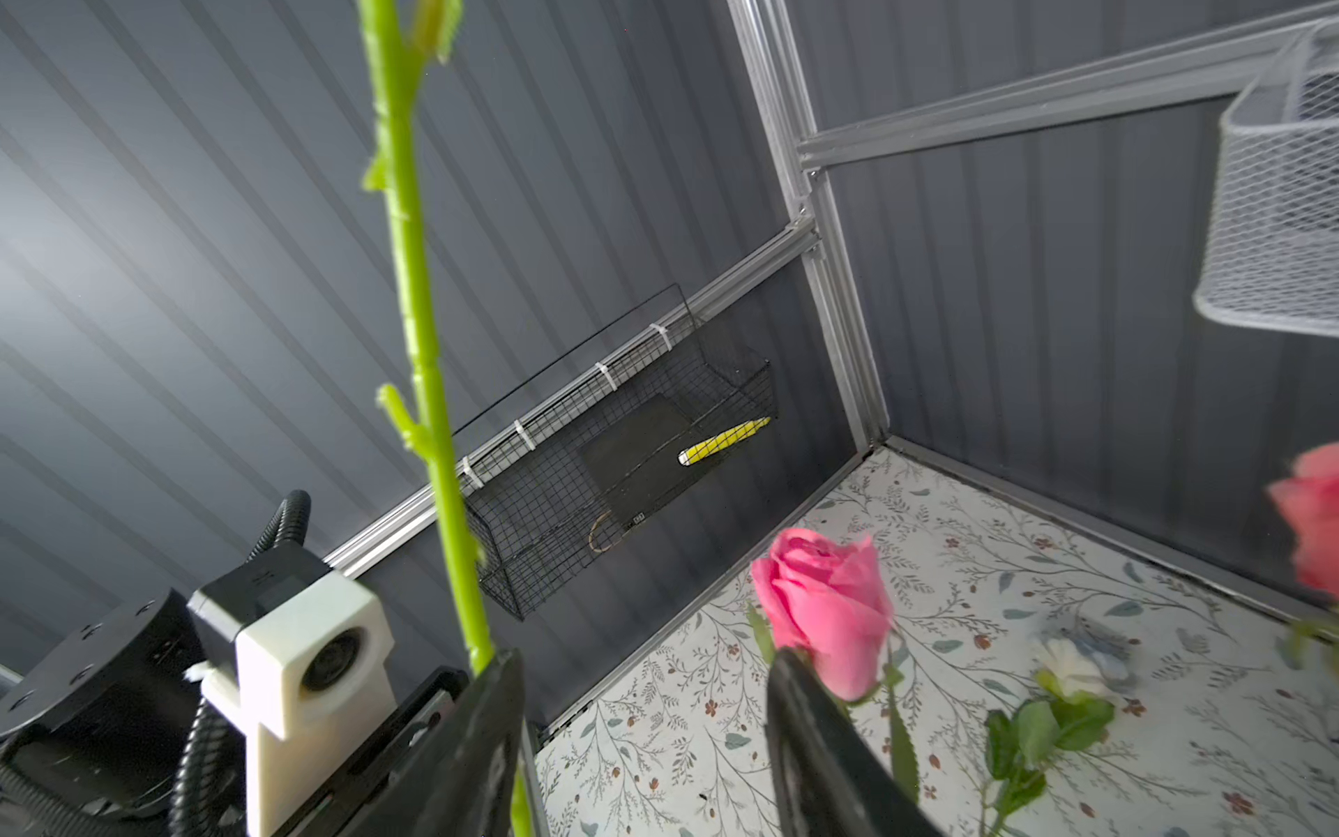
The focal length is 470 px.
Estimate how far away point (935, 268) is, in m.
0.576
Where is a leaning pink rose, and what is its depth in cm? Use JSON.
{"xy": [825, 609], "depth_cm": 16.8}
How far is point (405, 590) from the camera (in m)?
0.590
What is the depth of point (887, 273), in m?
0.644
